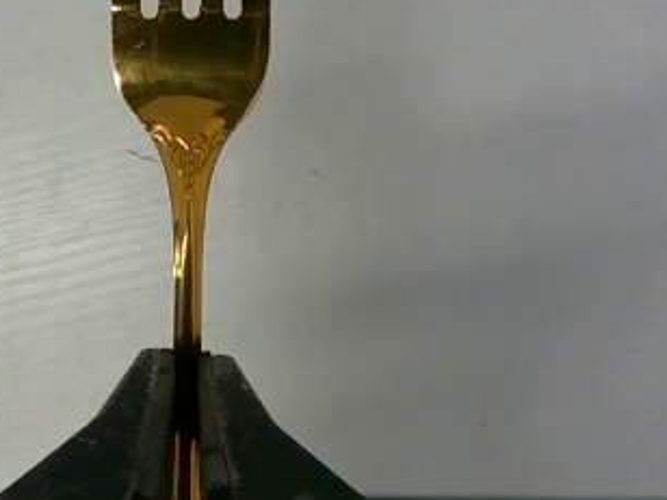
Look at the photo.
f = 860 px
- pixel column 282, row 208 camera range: 0.23 m
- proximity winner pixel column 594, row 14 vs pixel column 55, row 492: pixel column 55, row 492
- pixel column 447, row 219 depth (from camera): 0.24 m
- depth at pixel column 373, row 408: 0.24 m
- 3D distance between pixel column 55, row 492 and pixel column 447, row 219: 0.17 m
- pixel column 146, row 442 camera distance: 0.10 m
